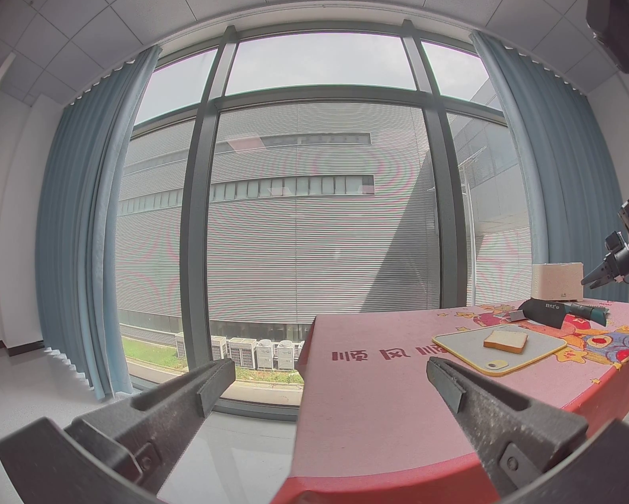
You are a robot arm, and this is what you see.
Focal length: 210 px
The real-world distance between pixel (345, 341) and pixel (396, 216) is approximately 82.3 centimeters.
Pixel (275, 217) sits 109.5 centimeters from the camera.
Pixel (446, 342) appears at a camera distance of 36.7 centimeters.
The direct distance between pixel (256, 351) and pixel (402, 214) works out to 108.8 centimeters.
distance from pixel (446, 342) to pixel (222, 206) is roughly 117.8 centimeters
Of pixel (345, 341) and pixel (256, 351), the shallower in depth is pixel (345, 341).
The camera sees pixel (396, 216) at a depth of 106.7 centimeters.
